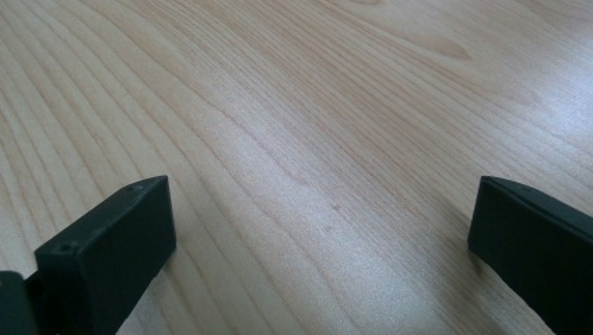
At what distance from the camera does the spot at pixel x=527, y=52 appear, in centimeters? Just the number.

13.4

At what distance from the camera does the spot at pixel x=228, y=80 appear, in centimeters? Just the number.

12.5

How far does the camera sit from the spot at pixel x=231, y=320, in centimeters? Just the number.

8.6

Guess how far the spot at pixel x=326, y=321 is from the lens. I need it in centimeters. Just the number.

8.5

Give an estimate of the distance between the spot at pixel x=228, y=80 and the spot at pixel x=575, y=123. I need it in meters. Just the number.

0.137

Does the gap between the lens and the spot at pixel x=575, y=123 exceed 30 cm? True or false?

False

